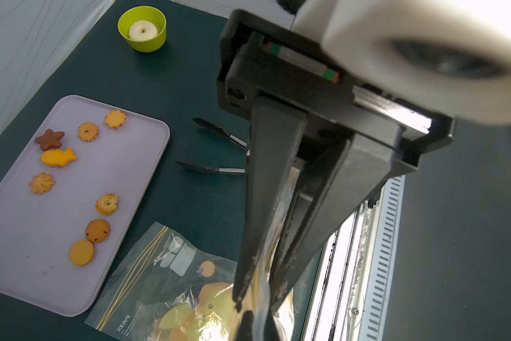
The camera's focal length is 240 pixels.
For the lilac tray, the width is 27 cm.
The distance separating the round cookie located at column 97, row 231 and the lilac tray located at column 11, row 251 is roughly 15 cm.
